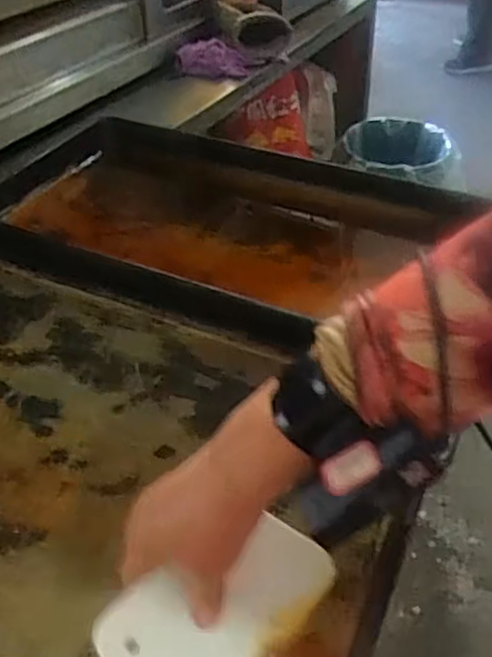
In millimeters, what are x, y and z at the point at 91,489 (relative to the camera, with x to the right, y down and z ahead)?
(-115, 120, 507)

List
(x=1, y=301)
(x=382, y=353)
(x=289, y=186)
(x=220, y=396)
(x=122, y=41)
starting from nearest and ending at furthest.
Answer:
(x=382, y=353)
(x=220, y=396)
(x=1, y=301)
(x=289, y=186)
(x=122, y=41)

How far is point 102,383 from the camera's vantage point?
22.12 inches

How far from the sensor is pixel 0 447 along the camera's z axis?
1.758ft

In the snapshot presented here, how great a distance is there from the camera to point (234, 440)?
1.177 ft

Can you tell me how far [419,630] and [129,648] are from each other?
905mm

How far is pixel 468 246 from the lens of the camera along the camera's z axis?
1.006 feet

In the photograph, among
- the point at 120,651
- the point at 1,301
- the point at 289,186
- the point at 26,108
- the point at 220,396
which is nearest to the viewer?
the point at 120,651

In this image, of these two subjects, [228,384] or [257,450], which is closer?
[257,450]

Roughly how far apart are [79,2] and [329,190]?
0.565m

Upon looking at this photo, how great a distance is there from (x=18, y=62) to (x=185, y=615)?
2.957ft

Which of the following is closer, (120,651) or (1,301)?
(120,651)

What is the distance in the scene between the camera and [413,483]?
1.006 ft

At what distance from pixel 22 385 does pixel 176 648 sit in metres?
0.268

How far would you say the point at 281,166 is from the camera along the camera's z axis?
32.93 inches

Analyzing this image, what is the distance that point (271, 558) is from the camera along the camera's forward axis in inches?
16.81

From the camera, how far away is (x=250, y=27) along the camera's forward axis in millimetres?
1268

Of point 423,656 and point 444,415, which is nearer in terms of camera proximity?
point 444,415

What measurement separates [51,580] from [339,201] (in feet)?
1.791

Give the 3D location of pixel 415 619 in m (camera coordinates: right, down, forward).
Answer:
(0.301, 0.513, 1.155)

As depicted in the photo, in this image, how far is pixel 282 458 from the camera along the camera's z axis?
0.348m

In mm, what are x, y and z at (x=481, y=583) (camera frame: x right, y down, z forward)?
(436, 470, 1191)

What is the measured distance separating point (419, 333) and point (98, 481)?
0.300 metres
